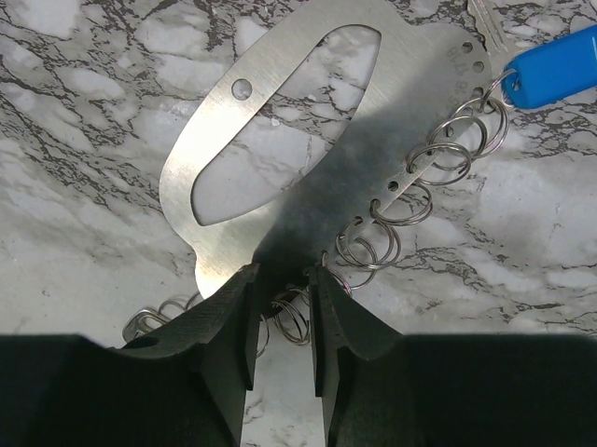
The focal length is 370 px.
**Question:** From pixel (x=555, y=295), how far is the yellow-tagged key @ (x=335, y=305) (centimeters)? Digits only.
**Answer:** no yellow-tagged key visible

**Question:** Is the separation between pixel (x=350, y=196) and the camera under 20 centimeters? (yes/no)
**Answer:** yes

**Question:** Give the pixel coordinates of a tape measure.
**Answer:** no tape measure in view

